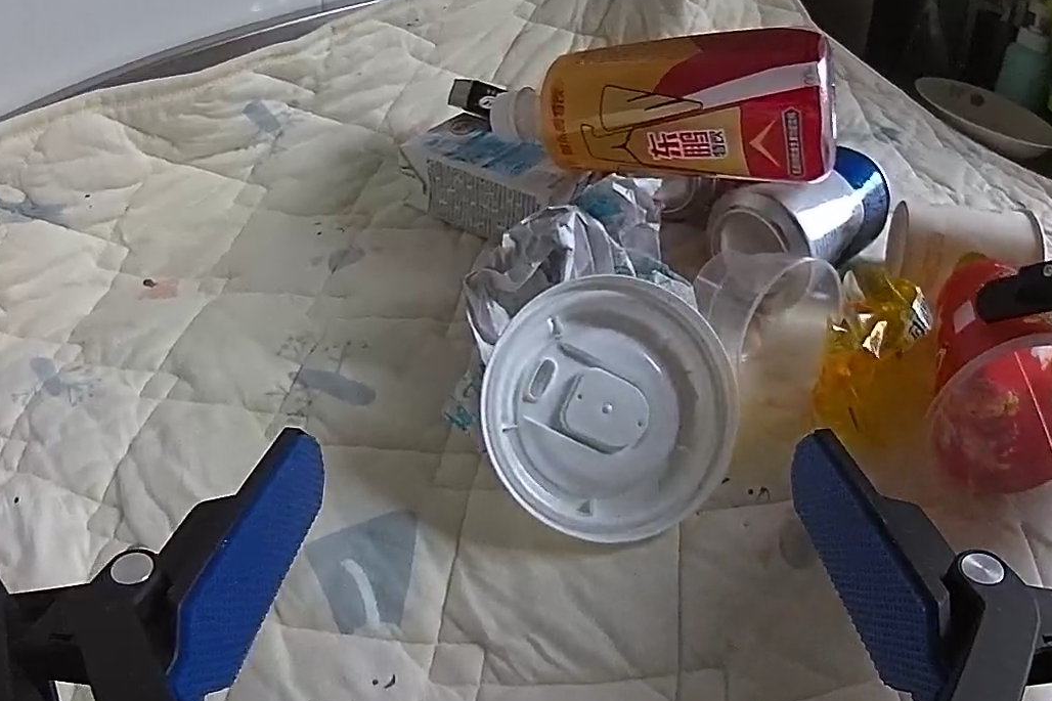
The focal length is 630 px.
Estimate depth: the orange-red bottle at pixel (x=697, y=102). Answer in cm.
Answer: ~27.1cm
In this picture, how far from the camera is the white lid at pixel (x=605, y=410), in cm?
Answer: ~22.7cm
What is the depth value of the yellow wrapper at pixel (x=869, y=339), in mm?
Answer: ~222mm
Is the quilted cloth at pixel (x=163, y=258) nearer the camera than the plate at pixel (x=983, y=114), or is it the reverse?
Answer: The quilted cloth
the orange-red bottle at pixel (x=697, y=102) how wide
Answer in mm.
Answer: ~67mm
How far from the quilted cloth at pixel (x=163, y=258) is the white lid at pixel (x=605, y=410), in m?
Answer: ~0.278m
